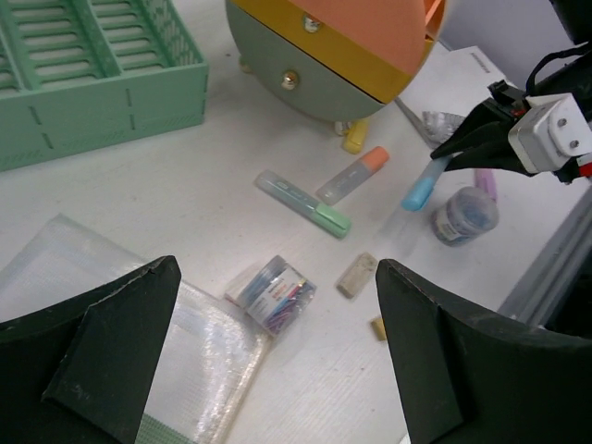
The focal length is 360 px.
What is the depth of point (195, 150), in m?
0.419
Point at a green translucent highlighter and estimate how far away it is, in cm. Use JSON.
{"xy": [329, 219], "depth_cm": 41.2}
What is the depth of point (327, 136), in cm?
48.4
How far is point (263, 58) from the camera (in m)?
0.431
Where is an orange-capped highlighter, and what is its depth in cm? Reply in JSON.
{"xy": [371, 162], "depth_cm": 46.4}
